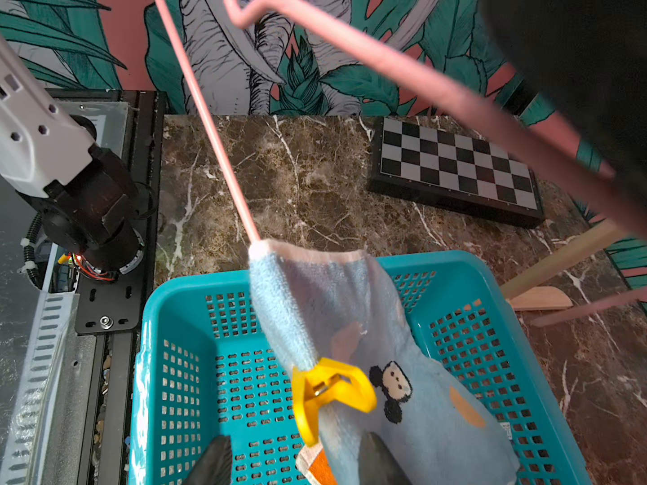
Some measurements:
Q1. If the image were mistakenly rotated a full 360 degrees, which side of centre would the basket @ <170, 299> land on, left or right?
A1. left

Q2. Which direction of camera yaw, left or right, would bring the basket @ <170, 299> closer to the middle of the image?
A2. left

